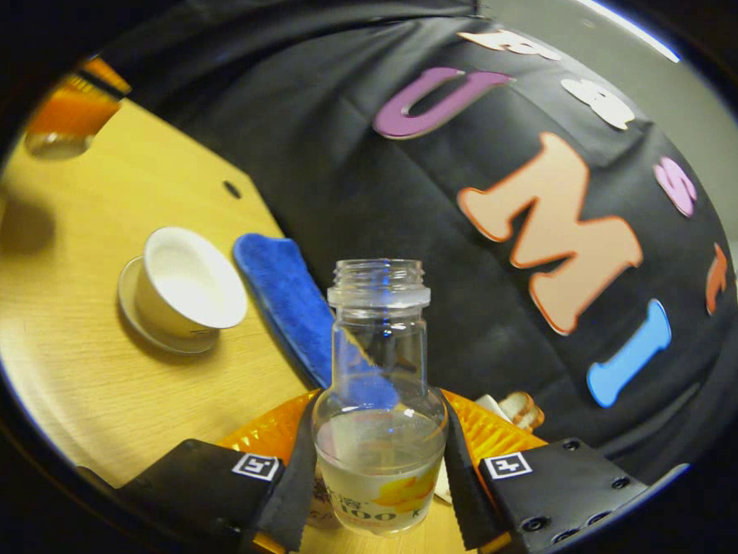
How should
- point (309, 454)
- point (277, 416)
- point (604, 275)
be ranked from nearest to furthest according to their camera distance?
1. point (309, 454)
2. point (277, 416)
3. point (604, 275)

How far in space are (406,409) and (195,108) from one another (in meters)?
0.866

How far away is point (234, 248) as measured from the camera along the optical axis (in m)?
0.349

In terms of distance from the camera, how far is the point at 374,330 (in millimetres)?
96

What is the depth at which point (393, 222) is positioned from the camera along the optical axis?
50.7cm

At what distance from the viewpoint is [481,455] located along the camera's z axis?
7.0 cm

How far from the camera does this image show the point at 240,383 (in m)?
0.226

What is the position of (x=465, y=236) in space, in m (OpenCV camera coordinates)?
(0.184, -0.088, 0.477)

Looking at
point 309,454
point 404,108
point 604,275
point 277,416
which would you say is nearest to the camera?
point 309,454

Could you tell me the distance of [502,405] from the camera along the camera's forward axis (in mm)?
345

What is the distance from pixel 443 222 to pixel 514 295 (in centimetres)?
21.3

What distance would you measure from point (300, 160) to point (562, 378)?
77.3cm

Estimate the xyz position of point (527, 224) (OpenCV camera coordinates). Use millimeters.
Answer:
(307, -118, 442)

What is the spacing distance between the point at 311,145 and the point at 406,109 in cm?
24.3

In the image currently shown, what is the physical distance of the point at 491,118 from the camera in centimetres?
43.6

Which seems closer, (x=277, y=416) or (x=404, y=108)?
(x=277, y=416)

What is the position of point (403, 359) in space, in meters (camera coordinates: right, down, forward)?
(0.013, 0.036, 0.098)

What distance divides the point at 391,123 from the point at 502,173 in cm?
27.0

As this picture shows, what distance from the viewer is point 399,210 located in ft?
1.646

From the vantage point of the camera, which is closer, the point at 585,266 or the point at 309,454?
the point at 309,454

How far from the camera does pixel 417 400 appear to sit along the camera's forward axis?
0.317ft

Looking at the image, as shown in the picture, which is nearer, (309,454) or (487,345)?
(309,454)

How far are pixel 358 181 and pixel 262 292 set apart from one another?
322 millimetres
